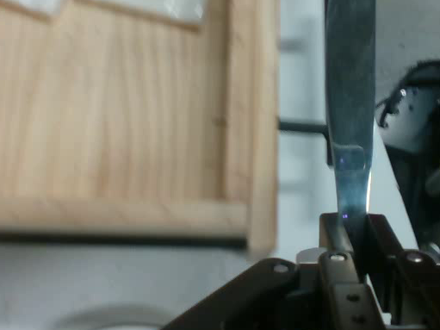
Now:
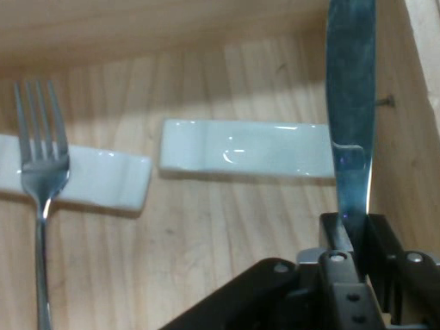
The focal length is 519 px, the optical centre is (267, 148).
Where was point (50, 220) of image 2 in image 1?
out of view
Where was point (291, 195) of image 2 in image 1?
[161, 29]
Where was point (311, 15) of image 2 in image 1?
out of view
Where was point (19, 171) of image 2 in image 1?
out of view
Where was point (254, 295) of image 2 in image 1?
on the gripper
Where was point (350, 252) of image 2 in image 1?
on the gripper
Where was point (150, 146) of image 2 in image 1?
out of view
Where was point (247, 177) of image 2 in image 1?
[133, 11]
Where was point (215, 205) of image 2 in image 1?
[105, 25]
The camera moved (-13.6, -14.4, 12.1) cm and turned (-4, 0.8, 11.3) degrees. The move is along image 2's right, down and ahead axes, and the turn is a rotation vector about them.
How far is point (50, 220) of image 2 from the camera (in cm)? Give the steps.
Same point in image 1: out of view, so can't triangulate
Depth: about 32.0 cm
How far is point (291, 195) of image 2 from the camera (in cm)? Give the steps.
Same point in image 1: (161, 29)
Lens distortion: small
Corrected for the turn = (161, 29) rotated by (4, -0.8, -11.3) degrees = (126, 14)
Disparity in y = 14 - 195 = -181 px
Pixels from centre = 14 - 148 = -134 px
Depth = (focal length * move down - pixels from centre * move ahead) / disparity = (519 * (-14.4) - (-134) * 12.1) / (-181) = (-7473.6 - (-1621.4)) / (-181) = -5852.2 / (-181) = 32.3 cm
